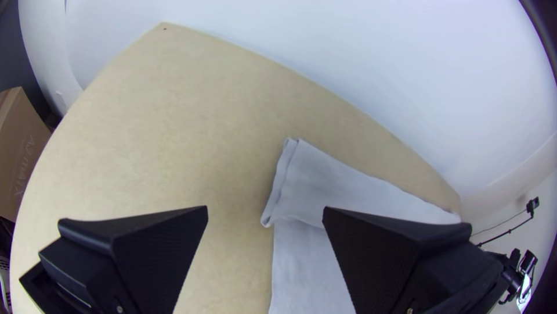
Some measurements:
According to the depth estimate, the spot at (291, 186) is 23.4 centimetres from the camera.
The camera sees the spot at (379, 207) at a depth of 29.5 centimetres.
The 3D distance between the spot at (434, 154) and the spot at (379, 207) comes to 42.6 centimetres.
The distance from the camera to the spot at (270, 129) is 27.1 centimetres.
